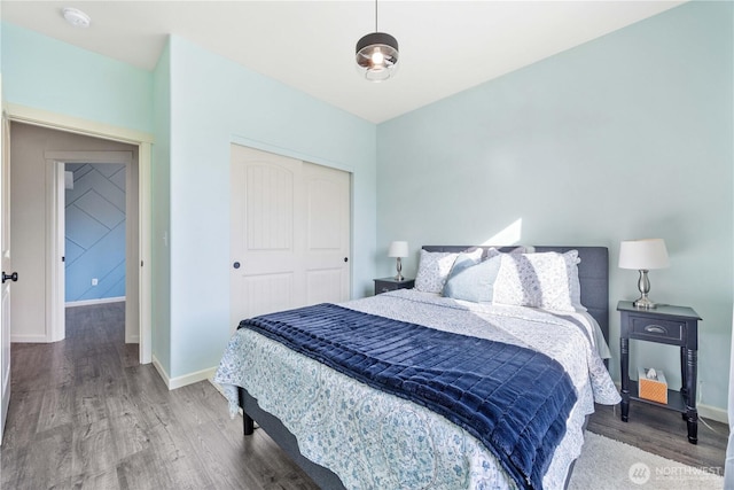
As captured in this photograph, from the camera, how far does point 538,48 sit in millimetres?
2637

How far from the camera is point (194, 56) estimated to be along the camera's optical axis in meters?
2.62

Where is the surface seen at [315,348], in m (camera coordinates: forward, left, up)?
(1.40, 0.23, -0.46)

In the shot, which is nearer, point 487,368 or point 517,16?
point 487,368

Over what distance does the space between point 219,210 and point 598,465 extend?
3097 mm

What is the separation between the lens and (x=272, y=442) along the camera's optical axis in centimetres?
184

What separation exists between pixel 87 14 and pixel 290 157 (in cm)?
177

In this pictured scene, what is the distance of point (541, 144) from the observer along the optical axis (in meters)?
2.79

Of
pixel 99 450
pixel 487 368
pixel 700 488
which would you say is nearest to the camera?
pixel 487 368

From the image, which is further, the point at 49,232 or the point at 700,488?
the point at 49,232

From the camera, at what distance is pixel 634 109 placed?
7.68 ft

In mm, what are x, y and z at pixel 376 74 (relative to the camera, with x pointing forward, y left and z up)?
(1808, -56, 979)

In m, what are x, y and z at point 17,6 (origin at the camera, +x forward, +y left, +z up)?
(2.14, 2.37, 1.62)

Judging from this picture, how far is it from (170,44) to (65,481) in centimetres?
288

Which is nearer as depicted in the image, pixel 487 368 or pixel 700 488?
pixel 487 368

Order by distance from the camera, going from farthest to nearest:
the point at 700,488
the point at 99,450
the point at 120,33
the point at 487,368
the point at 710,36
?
the point at 120,33, the point at 710,36, the point at 99,450, the point at 700,488, the point at 487,368

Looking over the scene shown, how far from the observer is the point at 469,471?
2.64 ft

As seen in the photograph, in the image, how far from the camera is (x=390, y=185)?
13.5ft

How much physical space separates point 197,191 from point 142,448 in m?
1.82

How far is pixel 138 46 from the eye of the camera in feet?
8.52

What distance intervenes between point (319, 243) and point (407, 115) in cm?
192

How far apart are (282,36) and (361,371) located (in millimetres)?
2592

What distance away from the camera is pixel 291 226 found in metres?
3.45
